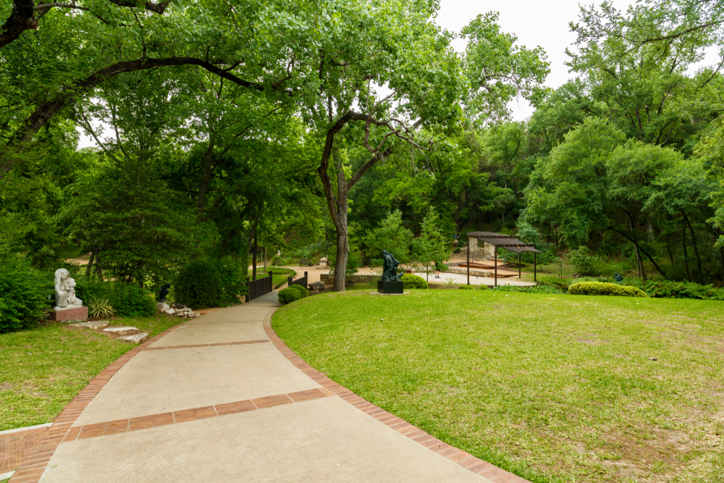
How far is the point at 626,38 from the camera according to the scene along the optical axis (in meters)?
10.9

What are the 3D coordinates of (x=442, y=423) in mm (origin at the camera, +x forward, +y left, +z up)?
(4039, -851, -1940)

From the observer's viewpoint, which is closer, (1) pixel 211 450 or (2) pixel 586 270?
(1) pixel 211 450

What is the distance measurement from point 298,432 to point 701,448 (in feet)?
12.2

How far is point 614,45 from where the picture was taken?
440 inches

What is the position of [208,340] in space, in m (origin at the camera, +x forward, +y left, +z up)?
(8.32, 3.35, -2.17)

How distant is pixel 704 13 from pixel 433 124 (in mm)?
7674

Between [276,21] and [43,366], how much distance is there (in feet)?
24.1

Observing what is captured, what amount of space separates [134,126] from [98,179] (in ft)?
9.24

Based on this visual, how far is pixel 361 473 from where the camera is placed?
311 centimetres

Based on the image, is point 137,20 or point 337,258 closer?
point 137,20

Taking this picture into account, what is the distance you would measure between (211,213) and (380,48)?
11.0 meters

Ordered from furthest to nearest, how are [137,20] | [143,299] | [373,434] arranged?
[143,299] > [137,20] > [373,434]

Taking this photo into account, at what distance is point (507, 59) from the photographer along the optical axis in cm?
1469

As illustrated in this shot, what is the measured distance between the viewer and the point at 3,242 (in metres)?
10.9

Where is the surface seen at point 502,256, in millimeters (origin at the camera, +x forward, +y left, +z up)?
(34812, -12841, -1394)

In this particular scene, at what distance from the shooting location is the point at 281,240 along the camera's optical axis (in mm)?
25953

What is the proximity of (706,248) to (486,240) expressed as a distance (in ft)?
41.2

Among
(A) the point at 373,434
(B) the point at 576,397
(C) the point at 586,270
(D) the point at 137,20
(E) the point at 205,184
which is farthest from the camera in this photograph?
(C) the point at 586,270

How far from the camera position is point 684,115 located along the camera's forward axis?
12.9m

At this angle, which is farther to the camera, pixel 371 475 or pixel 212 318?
pixel 212 318

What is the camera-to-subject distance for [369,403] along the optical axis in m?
4.67

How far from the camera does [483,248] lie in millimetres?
39781
